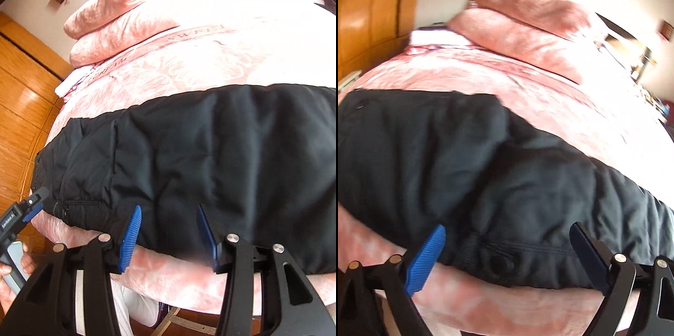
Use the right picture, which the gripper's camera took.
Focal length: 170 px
- Which is farther from the spot the photo was taken from, the pink bed at (529, 100) or the button at (501, 263)?
= pink bed
- How far would I have to move to get from the button at (501, 263) to the pink bed at (529, 100) in a straight line, in cm?
= 34.6
- Which has the larger depth value, the spot at (632, 115) or the spot at (529, 214)?
= spot at (632, 115)
- Checking: how far is the spot at (586, 298) from the spot at (529, 214), in cm?
= 13.7
